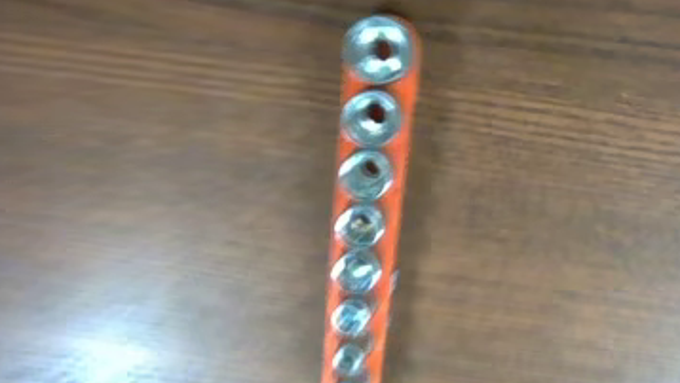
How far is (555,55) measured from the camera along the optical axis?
0.512 ft

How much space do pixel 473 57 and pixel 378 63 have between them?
30 millimetres

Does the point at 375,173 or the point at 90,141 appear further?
the point at 90,141

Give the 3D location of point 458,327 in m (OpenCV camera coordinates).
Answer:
(0.035, 0.040, 0.179)

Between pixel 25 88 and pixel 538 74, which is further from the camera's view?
pixel 25 88

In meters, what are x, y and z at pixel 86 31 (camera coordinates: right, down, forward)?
(-0.068, -0.044, 0.182)

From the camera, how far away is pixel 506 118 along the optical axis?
0.162 metres

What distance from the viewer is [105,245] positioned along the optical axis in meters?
0.196

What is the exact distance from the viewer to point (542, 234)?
0.550 feet

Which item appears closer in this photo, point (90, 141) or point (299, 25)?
point (299, 25)

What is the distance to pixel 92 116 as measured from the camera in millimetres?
187

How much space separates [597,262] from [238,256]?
104 millimetres

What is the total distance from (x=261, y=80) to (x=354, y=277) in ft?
0.196

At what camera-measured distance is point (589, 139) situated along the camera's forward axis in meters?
0.159

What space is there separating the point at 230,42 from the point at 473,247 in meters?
0.087

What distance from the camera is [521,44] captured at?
0.157 metres

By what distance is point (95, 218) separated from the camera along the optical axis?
19.5cm

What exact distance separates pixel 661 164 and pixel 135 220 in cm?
15.1

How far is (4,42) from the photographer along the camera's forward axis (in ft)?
0.615

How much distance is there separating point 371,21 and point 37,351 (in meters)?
0.152

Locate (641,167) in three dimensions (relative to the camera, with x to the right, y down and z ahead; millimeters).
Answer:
(82, -7, 158)
